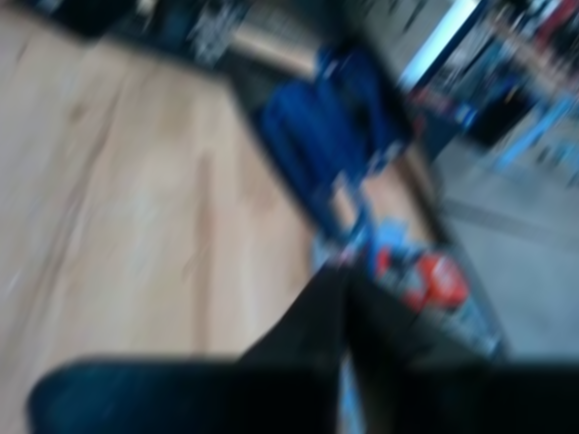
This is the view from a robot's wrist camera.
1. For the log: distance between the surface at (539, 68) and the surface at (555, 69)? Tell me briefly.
Close to 0.21 meters.
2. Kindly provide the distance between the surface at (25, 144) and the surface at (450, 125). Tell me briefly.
That's roughly 2.47 meters.
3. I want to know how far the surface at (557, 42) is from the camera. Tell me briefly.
3.23 meters, roughly.
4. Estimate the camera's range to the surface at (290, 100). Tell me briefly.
Maybe 0.11 meters.
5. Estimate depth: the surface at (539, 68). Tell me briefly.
2.78 meters from the camera.
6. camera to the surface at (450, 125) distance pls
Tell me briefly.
2.41 meters from the camera.
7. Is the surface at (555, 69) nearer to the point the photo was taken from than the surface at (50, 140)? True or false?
False
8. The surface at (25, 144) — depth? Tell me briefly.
I'd estimate 0.34 meters.
